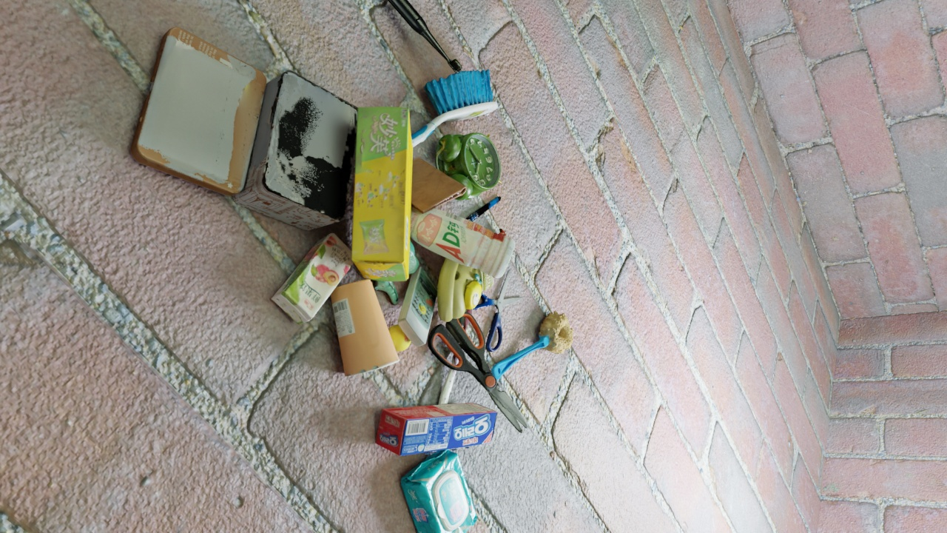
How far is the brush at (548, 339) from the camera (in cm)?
127.7
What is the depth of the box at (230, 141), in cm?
85.6
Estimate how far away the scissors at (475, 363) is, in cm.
110.5
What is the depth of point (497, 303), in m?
1.218
